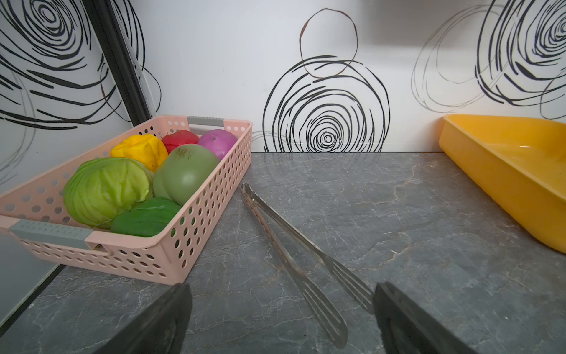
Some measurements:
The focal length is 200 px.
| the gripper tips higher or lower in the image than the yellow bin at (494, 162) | Lower |
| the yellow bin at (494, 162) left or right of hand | Right |
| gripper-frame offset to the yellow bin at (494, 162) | 0.348 m to the right / 0.035 m down / 0.235 m forward |
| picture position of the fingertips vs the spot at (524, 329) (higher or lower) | Higher |
